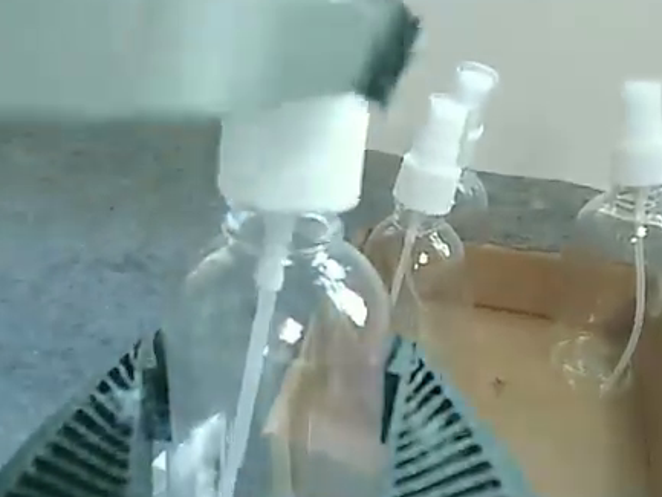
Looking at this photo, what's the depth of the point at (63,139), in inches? 21.9 in
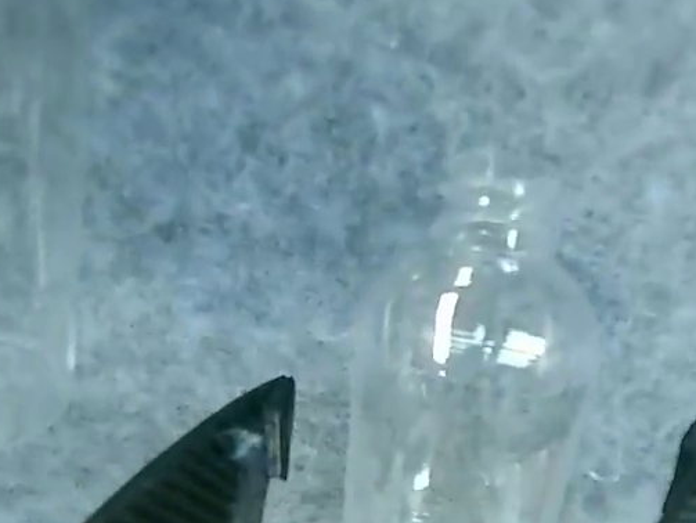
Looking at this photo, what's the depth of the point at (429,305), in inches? 5.1 in
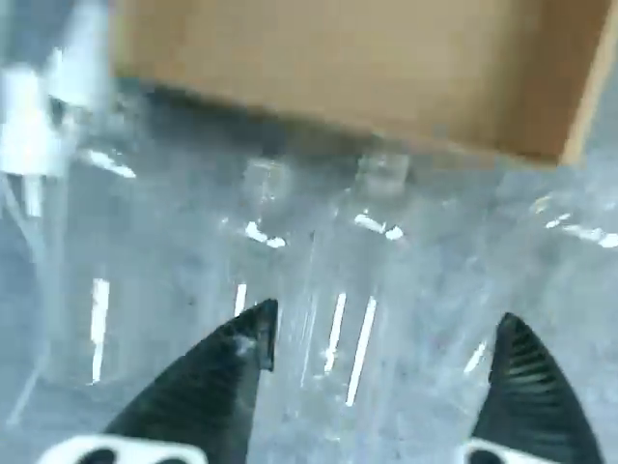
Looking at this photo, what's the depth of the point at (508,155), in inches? 6.6 in
